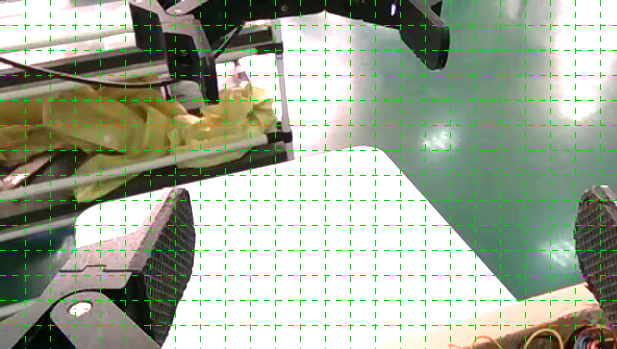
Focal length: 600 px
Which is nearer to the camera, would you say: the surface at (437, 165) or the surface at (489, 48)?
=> surface at (437, 165)
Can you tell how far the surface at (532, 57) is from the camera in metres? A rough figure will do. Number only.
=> 3.2
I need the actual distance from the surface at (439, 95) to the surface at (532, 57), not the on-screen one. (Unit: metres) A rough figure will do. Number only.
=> 0.7
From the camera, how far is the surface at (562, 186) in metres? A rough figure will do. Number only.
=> 2.2
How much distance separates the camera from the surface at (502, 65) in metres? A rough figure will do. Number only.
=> 3.1
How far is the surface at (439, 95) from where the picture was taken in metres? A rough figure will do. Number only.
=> 2.9
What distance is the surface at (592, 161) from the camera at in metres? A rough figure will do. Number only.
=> 2.4
